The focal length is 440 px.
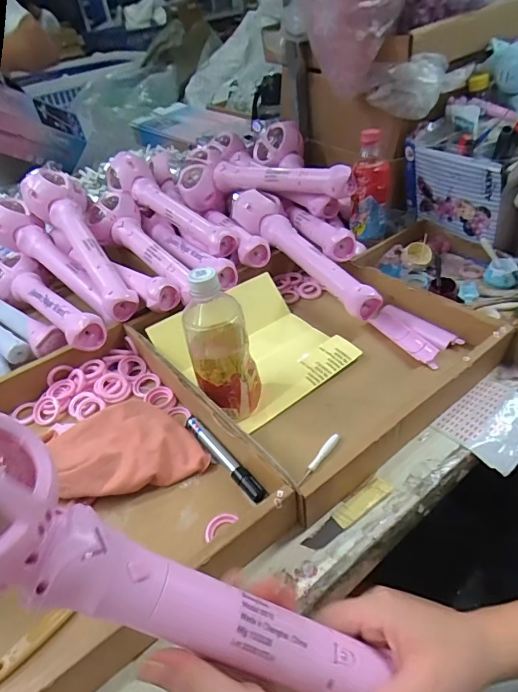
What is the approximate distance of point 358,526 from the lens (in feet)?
1.362

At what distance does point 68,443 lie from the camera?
49.3 cm

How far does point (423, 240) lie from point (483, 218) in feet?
0.328

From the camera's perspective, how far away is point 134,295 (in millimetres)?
619

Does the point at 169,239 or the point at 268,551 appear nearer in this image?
the point at 268,551

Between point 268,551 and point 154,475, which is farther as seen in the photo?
point 154,475

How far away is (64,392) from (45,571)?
1.344 ft

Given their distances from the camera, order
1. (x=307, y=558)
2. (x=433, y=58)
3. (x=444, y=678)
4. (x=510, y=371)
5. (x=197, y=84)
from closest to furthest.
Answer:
(x=444, y=678) → (x=307, y=558) → (x=510, y=371) → (x=433, y=58) → (x=197, y=84)

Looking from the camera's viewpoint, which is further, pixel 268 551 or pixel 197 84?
pixel 197 84

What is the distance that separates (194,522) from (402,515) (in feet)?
0.665

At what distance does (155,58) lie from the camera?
1.874 metres

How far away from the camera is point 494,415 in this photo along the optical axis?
49.6 centimetres

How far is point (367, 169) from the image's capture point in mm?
692

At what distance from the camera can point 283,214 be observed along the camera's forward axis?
2.454ft

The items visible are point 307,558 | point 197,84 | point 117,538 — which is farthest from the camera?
point 197,84

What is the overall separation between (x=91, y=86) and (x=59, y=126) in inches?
33.76

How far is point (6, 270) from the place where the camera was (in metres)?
0.724

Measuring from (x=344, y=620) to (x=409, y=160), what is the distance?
689 millimetres

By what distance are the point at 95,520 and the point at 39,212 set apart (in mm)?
653

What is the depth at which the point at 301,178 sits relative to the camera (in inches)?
28.08

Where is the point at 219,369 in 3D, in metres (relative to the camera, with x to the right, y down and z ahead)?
(-0.043, 0.026, 0.473)

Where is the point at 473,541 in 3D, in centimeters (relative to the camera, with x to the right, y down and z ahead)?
(45.5, 41.3, 92.7)

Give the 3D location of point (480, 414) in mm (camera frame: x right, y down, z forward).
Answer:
(252, 78, 500)
